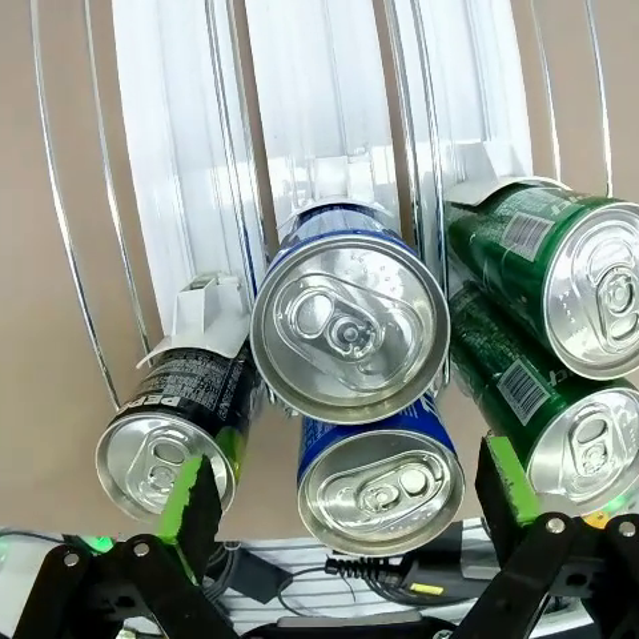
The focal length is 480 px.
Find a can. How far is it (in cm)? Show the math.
Location: (380, 485)
Endpoints: (298, 496), (459, 465)
Size in the image = √((459 - 298)² + (496 - 465)²) = 164 px
Actual size ≈ 5.0 cm
Depth = focal length × actual size / size in the image = 480 × 5.0 / 164 = 14.6 cm
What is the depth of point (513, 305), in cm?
15.3
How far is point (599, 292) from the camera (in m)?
0.12
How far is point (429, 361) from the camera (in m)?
0.13
